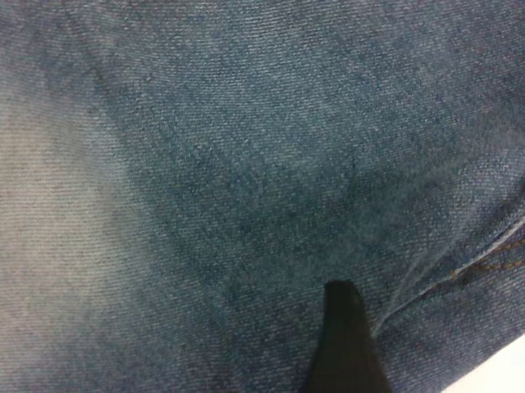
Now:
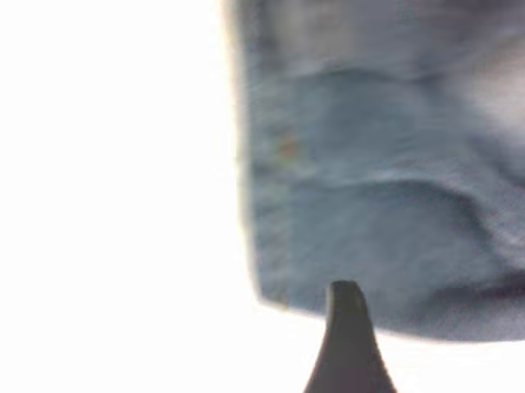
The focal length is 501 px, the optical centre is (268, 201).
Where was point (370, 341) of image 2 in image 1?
on the gripper
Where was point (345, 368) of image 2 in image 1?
on the gripper
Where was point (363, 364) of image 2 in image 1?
on the gripper
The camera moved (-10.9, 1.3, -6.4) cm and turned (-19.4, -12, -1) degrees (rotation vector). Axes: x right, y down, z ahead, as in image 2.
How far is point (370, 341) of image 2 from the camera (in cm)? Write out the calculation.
In image 1: it moves with the camera, so can't triangulate
Depth ≈ 9.7 cm
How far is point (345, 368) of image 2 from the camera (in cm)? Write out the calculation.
In image 1: it moves with the camera, so can't triangulate
Depth ≈ 8.7 cm
